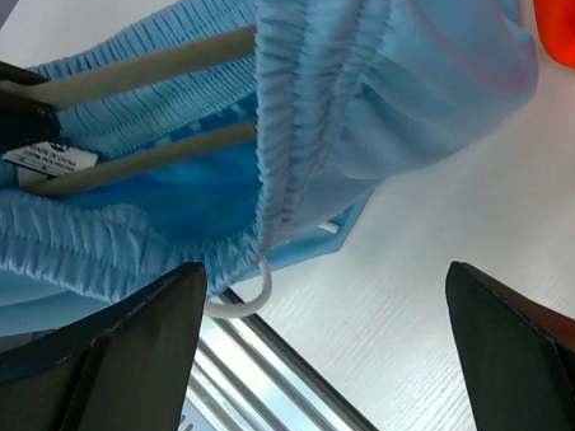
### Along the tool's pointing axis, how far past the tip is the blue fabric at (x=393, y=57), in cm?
6.4

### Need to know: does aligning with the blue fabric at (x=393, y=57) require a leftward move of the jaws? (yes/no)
No

